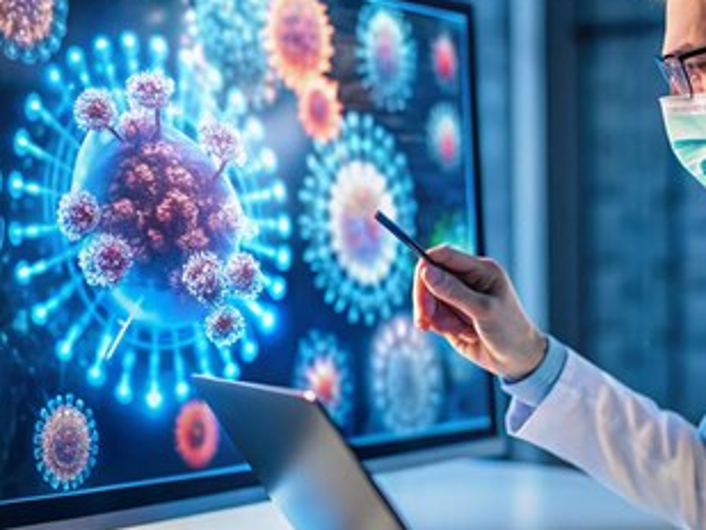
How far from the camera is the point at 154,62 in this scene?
4.93 feet

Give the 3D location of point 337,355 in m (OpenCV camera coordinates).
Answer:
(-0.02, 0.11, 1.71)

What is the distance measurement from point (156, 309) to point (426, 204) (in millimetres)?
496

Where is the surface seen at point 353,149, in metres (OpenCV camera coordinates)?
(0.00, -0.14, 1.74)

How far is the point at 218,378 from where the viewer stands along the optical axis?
4.80 ft

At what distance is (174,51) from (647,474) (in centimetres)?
79

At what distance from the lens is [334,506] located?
1263 millimetres

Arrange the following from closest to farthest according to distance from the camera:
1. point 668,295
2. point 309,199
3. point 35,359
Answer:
point 35,359 → point 309,199 → point 668,295

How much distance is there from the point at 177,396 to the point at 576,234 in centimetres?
237

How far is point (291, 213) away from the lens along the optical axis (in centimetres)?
165

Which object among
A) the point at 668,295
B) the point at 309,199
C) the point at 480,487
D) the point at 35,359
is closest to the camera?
the point at 35,359

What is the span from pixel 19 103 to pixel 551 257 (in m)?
2.54

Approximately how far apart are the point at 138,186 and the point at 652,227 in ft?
7.75

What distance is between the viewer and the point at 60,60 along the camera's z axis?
1418 millimetres

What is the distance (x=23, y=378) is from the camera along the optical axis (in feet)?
4.51

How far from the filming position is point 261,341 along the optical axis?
1.60m

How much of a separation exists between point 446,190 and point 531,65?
1909 millimetres

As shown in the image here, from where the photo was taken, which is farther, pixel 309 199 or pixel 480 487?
pixel 480 487

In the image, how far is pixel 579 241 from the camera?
373cm

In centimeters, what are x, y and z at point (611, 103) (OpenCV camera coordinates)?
(68, -42, 366)

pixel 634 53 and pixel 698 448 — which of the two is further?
pixel 634 53

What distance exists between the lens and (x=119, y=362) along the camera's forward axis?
1458 mm

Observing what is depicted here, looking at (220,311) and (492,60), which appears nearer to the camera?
(220,311)
